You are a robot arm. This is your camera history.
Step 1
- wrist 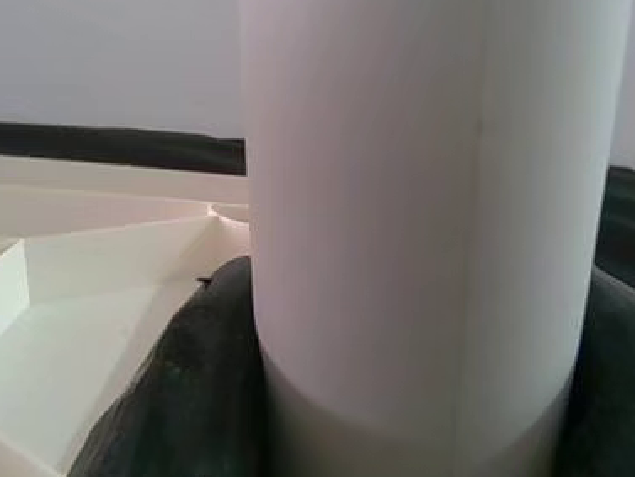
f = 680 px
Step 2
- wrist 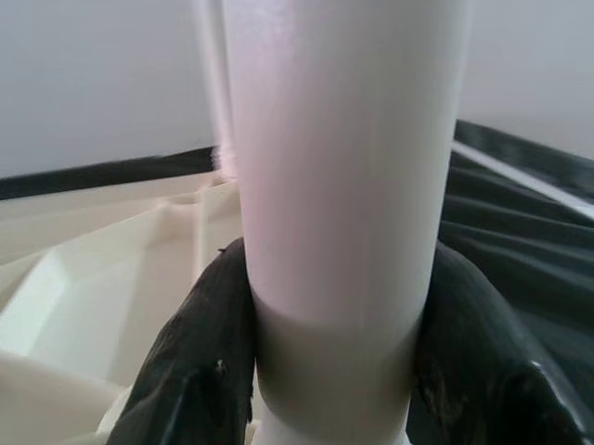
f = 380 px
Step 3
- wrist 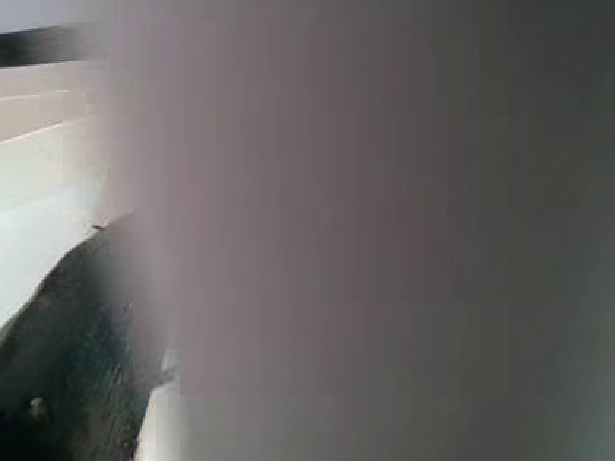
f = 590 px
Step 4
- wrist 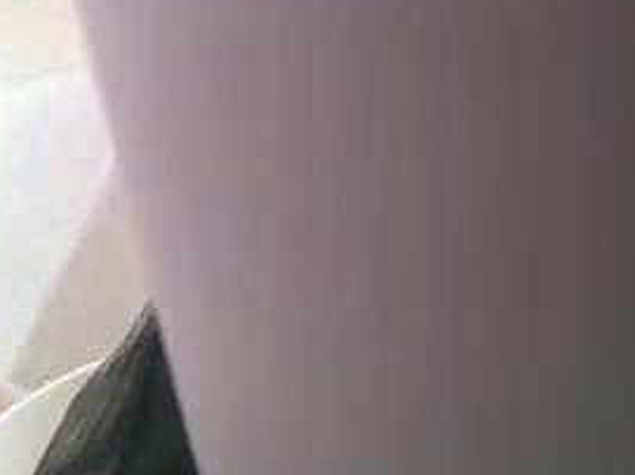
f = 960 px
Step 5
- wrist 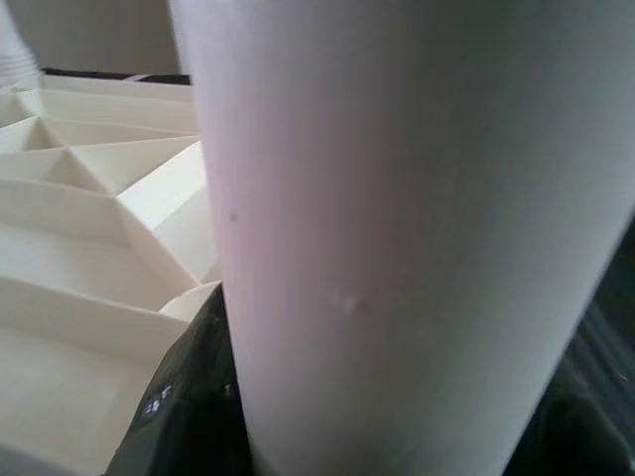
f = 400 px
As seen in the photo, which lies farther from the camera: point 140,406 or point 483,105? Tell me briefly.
Point 140,406 is more distant.

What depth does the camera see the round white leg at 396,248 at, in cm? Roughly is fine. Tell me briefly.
Maybe 5 cm.

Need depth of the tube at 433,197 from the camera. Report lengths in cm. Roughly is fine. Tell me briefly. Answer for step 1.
It's roughly 6 cm from the lens.

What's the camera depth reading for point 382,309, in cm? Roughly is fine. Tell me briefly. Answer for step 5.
About 5 cm.

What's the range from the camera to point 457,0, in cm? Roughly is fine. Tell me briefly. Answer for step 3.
7 cm from the camera.

